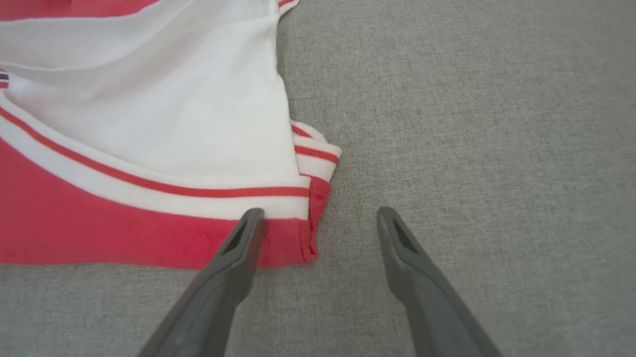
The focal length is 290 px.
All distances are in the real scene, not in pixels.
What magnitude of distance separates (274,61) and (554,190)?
0.458 ft

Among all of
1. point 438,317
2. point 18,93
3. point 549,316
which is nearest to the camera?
point 438,317

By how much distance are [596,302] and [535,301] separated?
0.03 meters

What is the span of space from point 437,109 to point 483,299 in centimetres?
8.9

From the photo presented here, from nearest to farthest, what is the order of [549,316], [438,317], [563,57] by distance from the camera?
[438,317] → [549,316] → [563,57]

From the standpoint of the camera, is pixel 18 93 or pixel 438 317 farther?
pixel 18 93

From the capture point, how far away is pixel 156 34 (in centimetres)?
13.1

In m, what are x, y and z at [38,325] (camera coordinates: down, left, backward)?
(0.061, 0.116, -0.113)

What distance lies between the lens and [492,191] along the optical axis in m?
0.12

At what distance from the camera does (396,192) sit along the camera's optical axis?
12.3 centimetres

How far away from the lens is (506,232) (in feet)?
0.37

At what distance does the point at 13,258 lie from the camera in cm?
11.0

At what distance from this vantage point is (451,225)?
116 mm

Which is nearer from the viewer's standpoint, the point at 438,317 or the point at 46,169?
the point at 438,317

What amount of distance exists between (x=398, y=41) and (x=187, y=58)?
0.11 m

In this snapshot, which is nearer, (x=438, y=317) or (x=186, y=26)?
(x=438, y=317)

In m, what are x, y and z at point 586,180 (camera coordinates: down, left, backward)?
(0.001, -0.121, -0.121)

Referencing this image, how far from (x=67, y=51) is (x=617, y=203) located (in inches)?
10.17

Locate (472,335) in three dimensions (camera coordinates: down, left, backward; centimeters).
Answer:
(3.3, -3.2, -5.7)

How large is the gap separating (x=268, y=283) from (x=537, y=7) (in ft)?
0.77

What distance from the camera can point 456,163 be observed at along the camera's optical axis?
0.418ft

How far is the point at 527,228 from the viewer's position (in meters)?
0.11

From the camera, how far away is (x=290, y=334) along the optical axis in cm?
10.5
